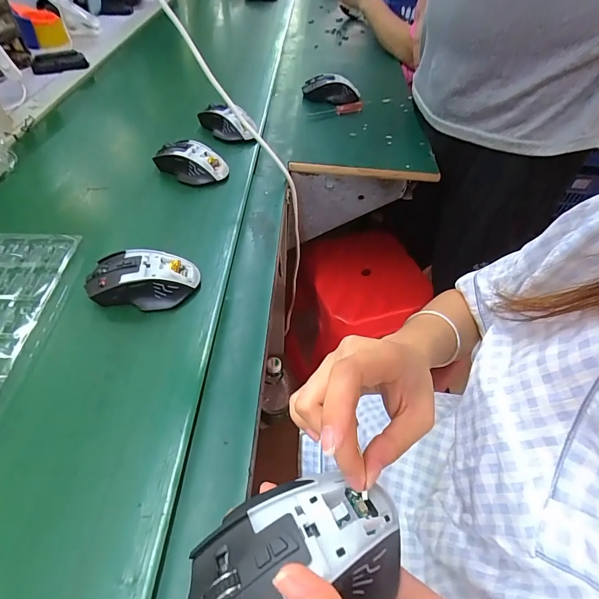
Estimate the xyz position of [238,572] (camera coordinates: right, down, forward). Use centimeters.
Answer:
(-2.9, 13.1, 17.6)

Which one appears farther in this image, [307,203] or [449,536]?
[307,203]

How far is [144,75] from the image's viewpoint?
102.5 centimetres

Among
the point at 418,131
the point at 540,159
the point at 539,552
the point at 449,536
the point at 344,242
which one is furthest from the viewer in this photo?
the point at 344,242

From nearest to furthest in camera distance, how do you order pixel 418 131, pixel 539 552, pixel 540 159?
pixel 539 552, pixel 540 159, pixel 418 131

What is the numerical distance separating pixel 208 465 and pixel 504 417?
0.740 feet

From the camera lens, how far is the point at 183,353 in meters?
0.37

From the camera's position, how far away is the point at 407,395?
23.0cm

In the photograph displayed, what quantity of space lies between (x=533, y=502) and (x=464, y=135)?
0.54 metres

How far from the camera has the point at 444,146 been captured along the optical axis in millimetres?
634

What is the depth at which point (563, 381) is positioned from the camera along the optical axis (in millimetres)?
232

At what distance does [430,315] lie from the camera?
0.38 meters

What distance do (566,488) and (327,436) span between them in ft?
0.57

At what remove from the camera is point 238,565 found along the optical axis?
0.585ft

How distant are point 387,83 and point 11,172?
90.8 cm

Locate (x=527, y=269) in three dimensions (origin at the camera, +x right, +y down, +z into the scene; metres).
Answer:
(0.185, -0.024, 0.298)

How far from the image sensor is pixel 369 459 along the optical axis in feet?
0.69

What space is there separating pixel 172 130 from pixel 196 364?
1080 mm

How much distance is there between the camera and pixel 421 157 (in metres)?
0.64

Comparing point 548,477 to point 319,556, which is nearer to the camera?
point 319,556

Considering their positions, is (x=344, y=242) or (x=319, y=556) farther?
(x=344, y=242)

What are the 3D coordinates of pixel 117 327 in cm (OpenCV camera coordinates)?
(-19.1, 3.0, 38.5)

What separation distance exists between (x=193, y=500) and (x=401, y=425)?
16.7cm
